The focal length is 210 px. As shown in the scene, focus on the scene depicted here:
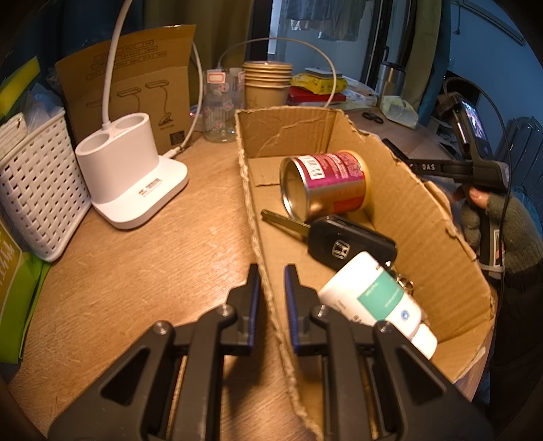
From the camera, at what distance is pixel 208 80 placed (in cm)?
20.8

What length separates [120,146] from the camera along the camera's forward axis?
15.0cm

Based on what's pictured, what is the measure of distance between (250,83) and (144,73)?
0.14 meters

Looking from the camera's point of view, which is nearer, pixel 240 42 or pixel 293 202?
pixel 293 202

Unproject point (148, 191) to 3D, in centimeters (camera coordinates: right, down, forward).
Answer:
(-11.9, -2.8, 17.9)

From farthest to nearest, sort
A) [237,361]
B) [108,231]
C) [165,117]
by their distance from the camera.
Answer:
[165,117] → [108,231] → [237,361]

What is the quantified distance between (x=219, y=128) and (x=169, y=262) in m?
0.19

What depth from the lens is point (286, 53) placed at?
173.8 centimetres

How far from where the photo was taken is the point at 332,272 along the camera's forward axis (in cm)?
14.8

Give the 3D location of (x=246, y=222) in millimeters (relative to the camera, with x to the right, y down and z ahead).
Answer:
(-19, 2, 180)

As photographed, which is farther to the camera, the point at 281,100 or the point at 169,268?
the point at 281,100

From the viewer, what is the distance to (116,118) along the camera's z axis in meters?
0.17

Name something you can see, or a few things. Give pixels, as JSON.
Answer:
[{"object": "blue wall", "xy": [488, 57]}]

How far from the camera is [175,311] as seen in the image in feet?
0.39

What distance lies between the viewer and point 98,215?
0.17 meters

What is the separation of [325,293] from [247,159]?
188 millimetres

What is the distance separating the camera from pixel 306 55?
1.85 meters
